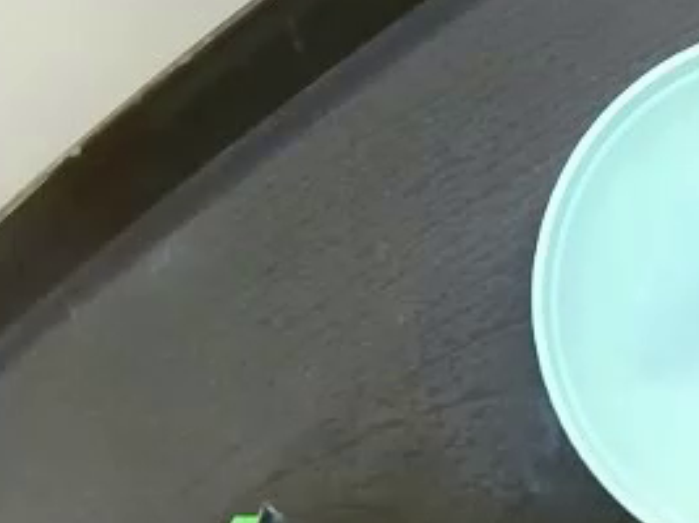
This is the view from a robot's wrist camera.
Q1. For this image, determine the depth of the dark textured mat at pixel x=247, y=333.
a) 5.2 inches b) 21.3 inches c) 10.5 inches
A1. c

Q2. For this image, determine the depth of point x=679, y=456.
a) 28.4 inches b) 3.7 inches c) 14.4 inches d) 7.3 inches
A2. d

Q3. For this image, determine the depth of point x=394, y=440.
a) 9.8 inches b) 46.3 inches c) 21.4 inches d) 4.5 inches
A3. a

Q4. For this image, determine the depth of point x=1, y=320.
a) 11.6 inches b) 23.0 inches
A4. a

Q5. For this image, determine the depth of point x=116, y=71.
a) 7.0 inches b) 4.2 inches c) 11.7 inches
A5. c

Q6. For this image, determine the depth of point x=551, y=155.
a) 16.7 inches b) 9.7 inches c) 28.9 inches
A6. b

